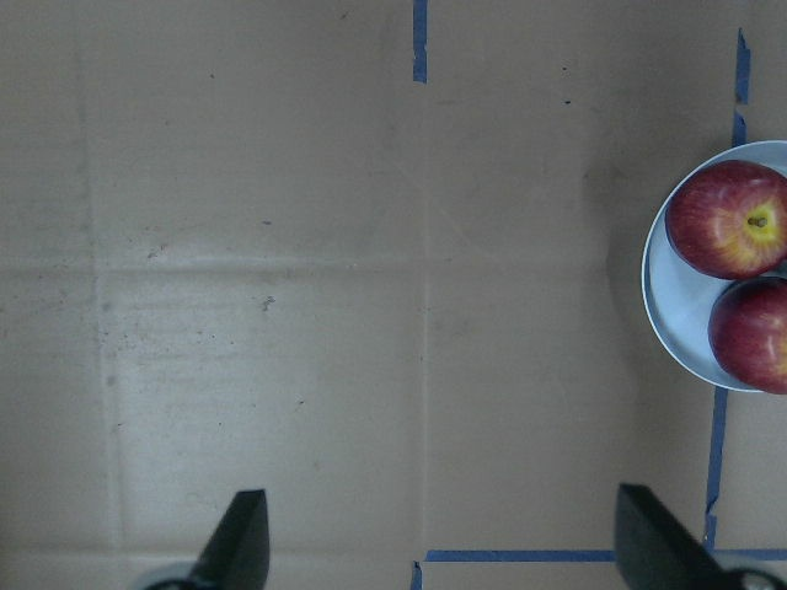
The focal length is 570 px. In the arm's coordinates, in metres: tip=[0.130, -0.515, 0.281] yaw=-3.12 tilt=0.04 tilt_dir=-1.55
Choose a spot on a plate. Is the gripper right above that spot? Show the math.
Plate: at (679, 294)
Spot straight below the gripper: (415, 349)
Gap right in the picture ≈ 0.198 m
Gap up in the picture ≈ 0.039 m
Picture right, in the arm's axes = (cos(yaw), sin(yaw)) = (cos(-3.12), sin(-3.12)) = (-1.000, -0.022)
Picture up, in the arm's axes = (-sin(yaw), cos(yaw)) = (0.022, -1.000)
Move = gap right × picture right + gap up × picture up = 0.198 × (-1.000, -0.022) + 0.039 × (0.022, -1.000) = (-0.197, -0.043) m
New position = tip + move = (0.130, -0.515) + (-0.197, -0.043) = (-0.067, -0.558) m
Length of the move = √((-0.197)² + (-0.043)²) = 0.202 m
Lined up (within 0.02 m)? 0.202 ≥ 0.02, so no
